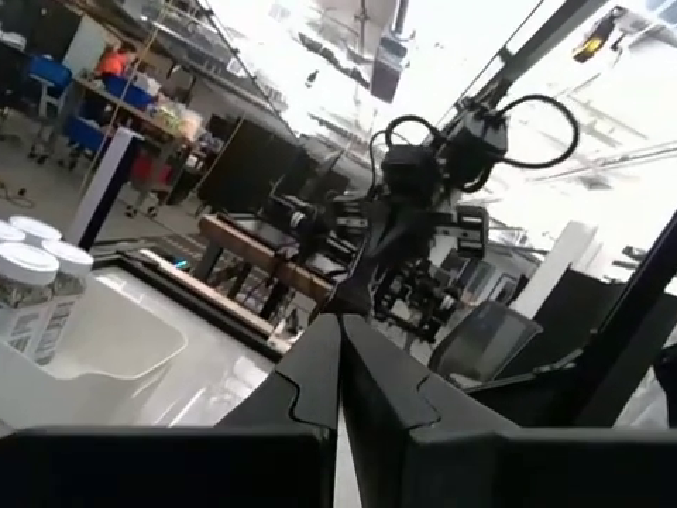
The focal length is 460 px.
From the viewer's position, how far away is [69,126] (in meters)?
4.195

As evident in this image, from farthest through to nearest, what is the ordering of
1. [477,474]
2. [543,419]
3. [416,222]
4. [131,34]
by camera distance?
[131,34] > [543,419] > [416,222] > [477,474]

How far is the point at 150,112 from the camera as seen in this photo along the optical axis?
4152 mm

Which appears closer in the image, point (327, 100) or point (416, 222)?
point (416, 222)

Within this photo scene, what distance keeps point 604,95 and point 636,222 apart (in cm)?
130.6

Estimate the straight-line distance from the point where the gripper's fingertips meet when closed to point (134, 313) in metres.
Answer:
0.379

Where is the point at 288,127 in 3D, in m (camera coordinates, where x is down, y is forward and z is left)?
(-1.271, 4.586, 0.514)

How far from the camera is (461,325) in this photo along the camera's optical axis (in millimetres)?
2401

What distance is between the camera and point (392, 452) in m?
0.066

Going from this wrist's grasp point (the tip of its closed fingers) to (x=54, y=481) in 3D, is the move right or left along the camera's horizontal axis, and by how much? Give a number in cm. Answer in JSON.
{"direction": "left", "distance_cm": 2.2}

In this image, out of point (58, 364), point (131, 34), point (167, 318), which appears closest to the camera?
point (58, 364)

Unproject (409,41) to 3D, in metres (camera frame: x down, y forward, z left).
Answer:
(-1.790, 3.911, -0.590)

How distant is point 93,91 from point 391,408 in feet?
15.793

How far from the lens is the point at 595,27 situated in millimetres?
3066

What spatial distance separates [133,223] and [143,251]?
359.7cm

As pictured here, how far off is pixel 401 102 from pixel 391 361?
4.636m

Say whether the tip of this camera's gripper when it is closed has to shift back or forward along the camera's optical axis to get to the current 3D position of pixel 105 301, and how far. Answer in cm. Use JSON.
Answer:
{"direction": "forward", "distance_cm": 31.9}

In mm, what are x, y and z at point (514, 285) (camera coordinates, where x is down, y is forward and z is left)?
(308, 4556, -1682)

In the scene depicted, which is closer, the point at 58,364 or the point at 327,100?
the point at 58,364

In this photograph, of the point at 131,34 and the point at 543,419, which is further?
the point at 131,34

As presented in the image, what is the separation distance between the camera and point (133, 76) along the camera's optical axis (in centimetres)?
410.2

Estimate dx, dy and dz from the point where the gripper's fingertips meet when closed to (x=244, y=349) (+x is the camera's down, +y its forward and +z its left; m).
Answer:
(0.128, 0.588, 0.147)

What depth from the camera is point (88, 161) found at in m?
4.456

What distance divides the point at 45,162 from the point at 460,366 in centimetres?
427.8

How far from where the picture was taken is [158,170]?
4343mm

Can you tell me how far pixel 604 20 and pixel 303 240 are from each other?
254.0 cm

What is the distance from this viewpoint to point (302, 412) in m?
0.060
